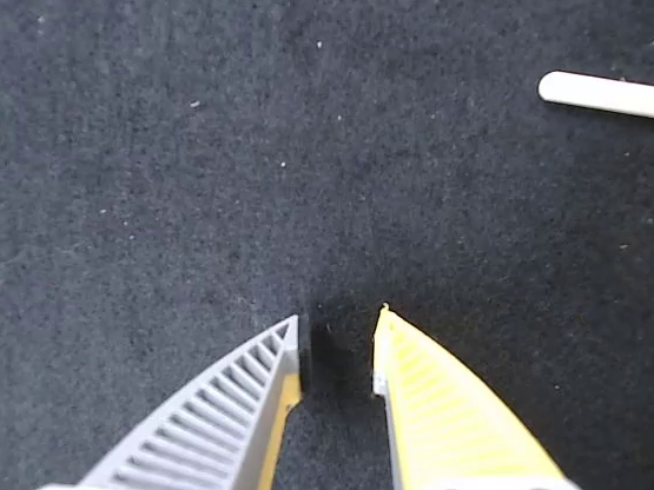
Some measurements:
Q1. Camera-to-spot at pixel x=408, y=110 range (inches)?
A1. About 4.7 inches

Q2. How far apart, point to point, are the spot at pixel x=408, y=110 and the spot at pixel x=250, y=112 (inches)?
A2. About 1.4 inches

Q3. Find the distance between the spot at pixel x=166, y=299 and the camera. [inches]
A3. About 5.0 inches

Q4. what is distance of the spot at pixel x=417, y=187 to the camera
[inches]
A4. About 4.7 inches

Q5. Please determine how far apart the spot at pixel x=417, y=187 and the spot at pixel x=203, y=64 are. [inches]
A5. About 2.2 inches

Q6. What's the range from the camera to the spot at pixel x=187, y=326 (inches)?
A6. About 5.0 inches

